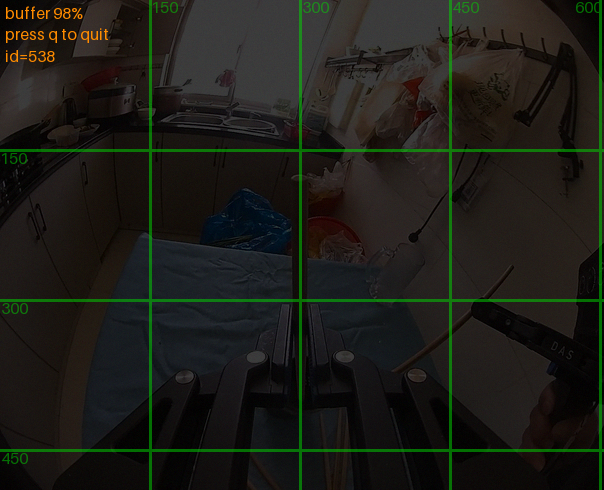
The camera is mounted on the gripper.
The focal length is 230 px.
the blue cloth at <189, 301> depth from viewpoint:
40.0 cm.
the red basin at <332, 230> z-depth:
101.5 cm.
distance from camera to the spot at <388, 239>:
88.4 cm.
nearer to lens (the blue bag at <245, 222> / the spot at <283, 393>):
The spot at <283, 393>.
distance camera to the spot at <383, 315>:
52.8 cm.
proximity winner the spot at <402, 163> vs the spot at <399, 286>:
The spot at <399, 286>.
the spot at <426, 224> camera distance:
67.4 cm.
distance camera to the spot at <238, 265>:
51.2 cm.
